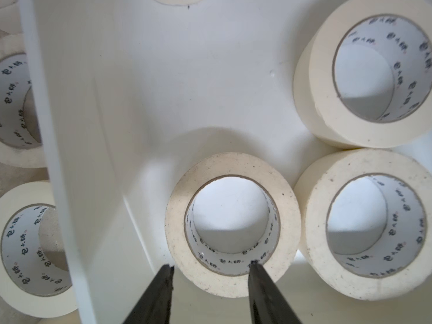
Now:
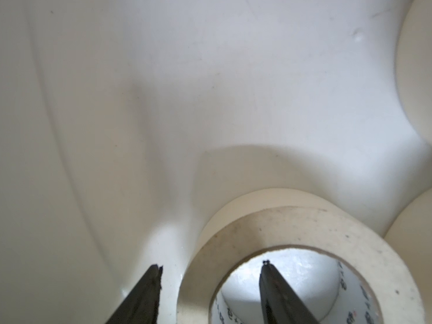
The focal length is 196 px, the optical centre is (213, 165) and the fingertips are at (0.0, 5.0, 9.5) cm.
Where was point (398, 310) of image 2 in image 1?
[285, 204]
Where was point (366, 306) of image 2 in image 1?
[273, 210]
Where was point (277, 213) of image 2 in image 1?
[216, 158]
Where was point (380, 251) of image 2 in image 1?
[271, 172]
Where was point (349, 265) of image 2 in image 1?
[257, 182]
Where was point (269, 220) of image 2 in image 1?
[213, 162]
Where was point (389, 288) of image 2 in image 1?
[279, 192]
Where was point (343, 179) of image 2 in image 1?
[267, 151]
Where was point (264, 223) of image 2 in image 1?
[210, 164]
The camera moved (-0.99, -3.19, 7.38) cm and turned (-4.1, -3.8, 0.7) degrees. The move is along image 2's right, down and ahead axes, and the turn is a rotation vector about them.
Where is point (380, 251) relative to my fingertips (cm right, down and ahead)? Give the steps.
Match in image 1: (271, 172)
Lens distortion: small
Without the rotation = (271, 172) rotated by (4.1, 3.8, -0.7) degrees = (285, 157)
Shift in x = 285 − 380 = -95 px
Pixels from centre = 285 − 213 = 72 px
Depth = (focal length × move right − pixels from centre × move ahead) ÷ shift = (196 × (-0.99) − 72 × 7.38) ÷ (-95) = (-194.04 − 531.36) ÷ (-95) = -725.4 ÷ (-95) = 7.6 cm
Right of the camera = (x − centre x) × depth ÷ focal length = (380 − 213) × 7.6 ÷ 196 = 6.5 cm
Down from the camera = (y − centre y) × depth ÷ focal length = (251 − 165) × 7.6 ÷ 196 = 3.3 cm
From the fingertips = (right, down, depth) − fingertips = (6.5, 3.3, 7.6) − (0.0, 5.0, 9.5) = (6.5, -1.7, -1.9) cm
Would the fingertips close on that exact spot? no
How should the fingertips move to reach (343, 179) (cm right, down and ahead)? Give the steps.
Match in image 1: (267, 151)
Lens distortion: small
Without the rotation = (267, 151) rotated by (4.1, 3.8, -0.7) degrees = (281, 136)
Shift in x = 281 − 343 = -62 px
Pixels from centre = 281 − 213 = 68 px
Depth = (focal length × move right − pixels from centre × move ahead) ÷ shift = (196 × (-0.99) − 68 × 7.38) ÷ (-62) = (-194.04 − 501.84) ÷ (-62) = -695.88 ÷ (-62) = 11.2 cm
Right of the camera = (x − centre x) × depth ÷ focal length = (343 − 213) × 11.2 ÷ 196 = 7.4 cm
Down from the camera = (y − centre y) × depth ÷ focal length = (179 − 165) × 11.2 ÷ 196 = 0.8 cm
From the fingertips = (right, down, depth) − fingertips = (7.4, 0.8, 11.2) − (0.0, 5.0, 9.5) = (7.4, -4.2, 1.7) cm
Would the fingertips close on that exact spot? no
